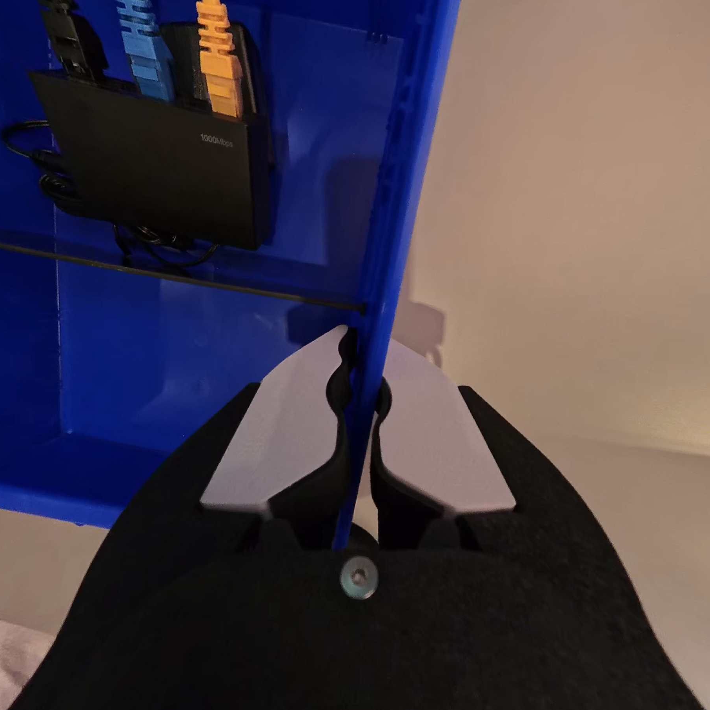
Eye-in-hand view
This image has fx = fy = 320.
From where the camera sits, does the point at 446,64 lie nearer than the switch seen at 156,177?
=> Yes.
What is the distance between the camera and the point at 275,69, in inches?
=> 6.4 inches.
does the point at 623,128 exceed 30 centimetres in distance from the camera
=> No.
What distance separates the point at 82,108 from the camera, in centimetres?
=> 12.6 centimetres.
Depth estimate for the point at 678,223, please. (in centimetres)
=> 17.2 centimetres.
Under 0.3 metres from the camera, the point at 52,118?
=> Yes.
